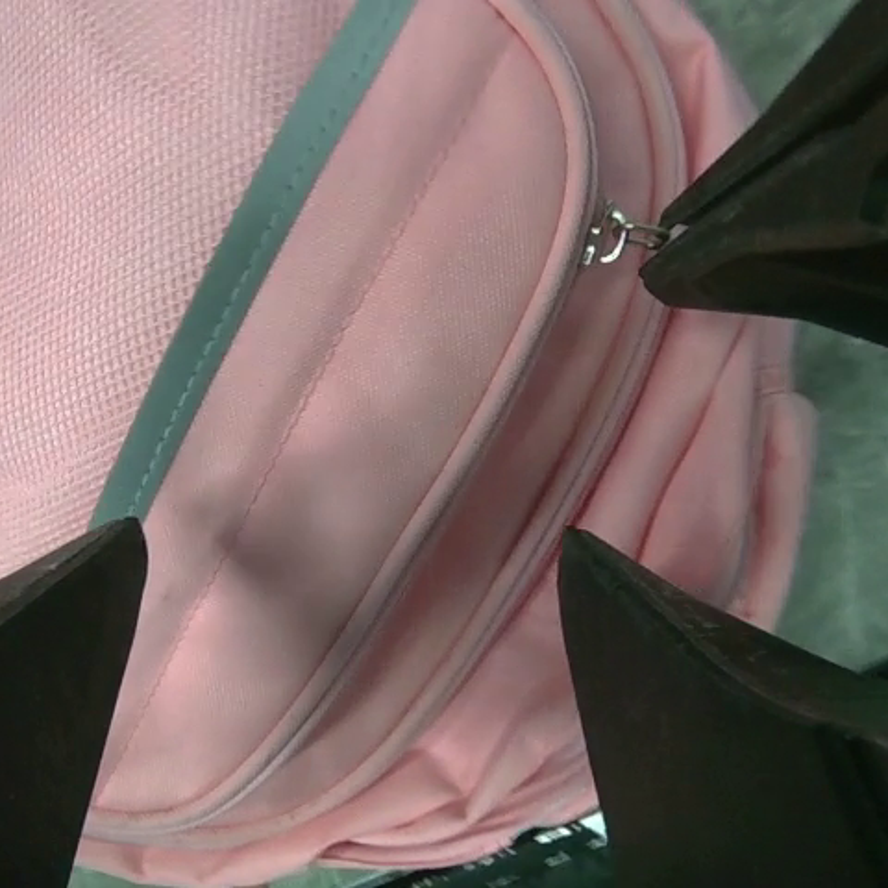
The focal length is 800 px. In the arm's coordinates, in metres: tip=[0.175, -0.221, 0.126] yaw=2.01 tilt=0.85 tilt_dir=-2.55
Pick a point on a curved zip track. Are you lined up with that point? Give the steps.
Curved zip track: pixel (602, 441)
Where the gripper would land, going straight down: (366, 529)
Error right in the picture: about 0.051 m
Error up in the picture: about 0.017 m
Picture right, in the arm's axes = (cos(yaw), sin(yaw)) = (cos(2.01), sin(2.01)) = (-0.425, 0.905)
Picture up, in the arm's axes = (-sin(yaw), cos(yaw)) = (-0.905, -0.425)
Move = error right * picture right + error up * picture up = 0.051 * (-0.425, 0.905) + 0.017 * (-0.905, -0.425) = (-0.037, 0.039) m
Goal = tip + move = (0.175, -0.221) + (-0.037, 0.039) = (0.138, -0.182) m
Distance to move = sqrt((-0.037)^2 + 0.039^2) = 0.054 m
Lined up (within 0.02 m)? 0.054 >= 0.02, so no
